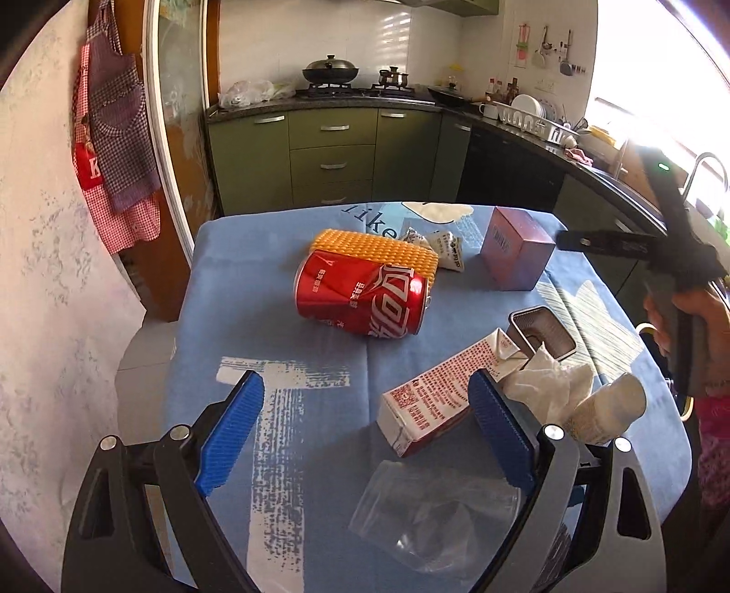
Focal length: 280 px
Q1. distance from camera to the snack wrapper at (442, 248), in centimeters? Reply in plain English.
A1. About 32.8 cm from the camera.

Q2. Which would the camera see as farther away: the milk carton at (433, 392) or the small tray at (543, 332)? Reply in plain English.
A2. the small tray

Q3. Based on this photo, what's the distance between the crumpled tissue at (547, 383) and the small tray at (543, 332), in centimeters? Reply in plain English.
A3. Around 13.1 cm.

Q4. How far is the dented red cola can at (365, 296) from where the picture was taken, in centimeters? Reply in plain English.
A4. About 22.0 cm.

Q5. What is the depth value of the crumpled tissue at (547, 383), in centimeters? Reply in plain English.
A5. Depth: 15.6 cm.

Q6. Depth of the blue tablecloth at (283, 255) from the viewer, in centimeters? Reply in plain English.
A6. About 32.4 cm from the camera.

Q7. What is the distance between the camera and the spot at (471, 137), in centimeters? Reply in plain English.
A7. Roughly 114.9 cm.

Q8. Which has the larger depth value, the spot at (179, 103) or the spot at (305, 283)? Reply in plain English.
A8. The spot at (179, 103) is further away.

